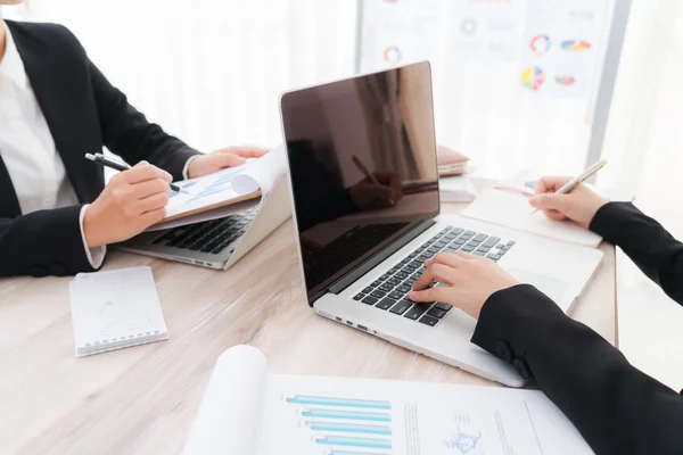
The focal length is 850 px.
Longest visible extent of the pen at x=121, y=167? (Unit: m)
about 0.135 metres
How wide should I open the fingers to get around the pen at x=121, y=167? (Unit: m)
about 0.011 metres
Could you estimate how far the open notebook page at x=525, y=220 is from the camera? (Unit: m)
about 1.163 metres
